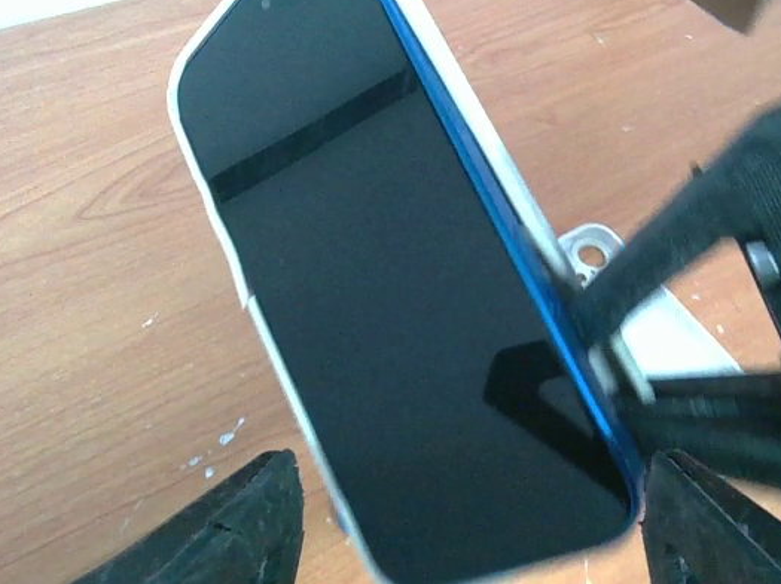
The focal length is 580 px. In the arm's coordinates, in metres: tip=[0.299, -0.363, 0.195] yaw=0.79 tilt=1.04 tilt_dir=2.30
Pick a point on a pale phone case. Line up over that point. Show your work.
Pale phone case: pixel (482, 141)
Spot straight below the gripper: (455, 532)
Error right in the image ≈ 0.001 m
Error up in the image ≈ 0.067 m
Image right, in the arm's axes = (cos(yaw), sin(yaw)) = (cos(0.79), sin(0.79)) = (0.704, 0.710)
Image up, in the arm's axes = (-sin(yaw), cos(yaw)) = (-0.710, 0.704)
Move = error right × image right + error up × image up = 0.001 × (0.704, 0.710) + 0.067 × (-0.710, 0.704) = (-0.047, 0.048) m
Goal = tip + move = (0.299, -0.363) + (-0.047, 0.048) = (0.252, -0.315) m
Distance to move = √((-0.047)² + 0.048²) = 0.067 m
Lined up to begin with (within 0.02 m)? 0.067 ≥ 0.02, so no
